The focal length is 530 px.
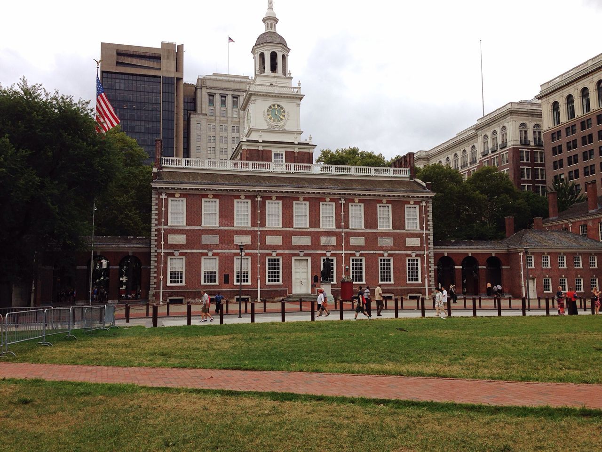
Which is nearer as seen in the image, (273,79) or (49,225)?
(49,225)

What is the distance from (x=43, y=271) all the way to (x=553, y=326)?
107 ft

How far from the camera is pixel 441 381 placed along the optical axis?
33.7 ft

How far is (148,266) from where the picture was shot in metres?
40.6

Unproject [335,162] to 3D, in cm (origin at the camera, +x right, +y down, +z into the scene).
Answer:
(433, -792, 6669)

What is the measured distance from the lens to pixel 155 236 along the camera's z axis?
3875cm

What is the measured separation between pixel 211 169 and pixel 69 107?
13.6 meters

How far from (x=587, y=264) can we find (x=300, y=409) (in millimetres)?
47660

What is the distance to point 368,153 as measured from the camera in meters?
68.4

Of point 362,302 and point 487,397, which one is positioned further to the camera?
point 362,302

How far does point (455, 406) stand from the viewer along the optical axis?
27.1 feet

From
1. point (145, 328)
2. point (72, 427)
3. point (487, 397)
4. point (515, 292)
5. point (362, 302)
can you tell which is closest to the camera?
point (72, 427)

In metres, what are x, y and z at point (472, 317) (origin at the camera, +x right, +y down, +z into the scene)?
(7.77, 4.14, 24.09)

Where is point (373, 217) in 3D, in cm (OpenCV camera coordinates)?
(585, -67, 4319)

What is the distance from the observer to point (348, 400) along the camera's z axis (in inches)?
342

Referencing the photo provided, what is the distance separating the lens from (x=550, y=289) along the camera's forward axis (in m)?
46.9

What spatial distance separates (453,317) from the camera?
2473cm

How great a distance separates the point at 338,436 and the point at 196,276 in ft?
110

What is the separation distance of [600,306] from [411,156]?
21389mm

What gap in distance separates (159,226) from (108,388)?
30.2 m

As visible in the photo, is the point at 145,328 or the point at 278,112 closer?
the point at 145,328

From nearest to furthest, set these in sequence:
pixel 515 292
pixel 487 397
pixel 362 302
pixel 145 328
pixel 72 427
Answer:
1. pixel 72 427
2. pixel 487 397
3. pixel 145 328
4. pixel 362 302
5. pixel 515 292

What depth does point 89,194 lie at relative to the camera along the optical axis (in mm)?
34062
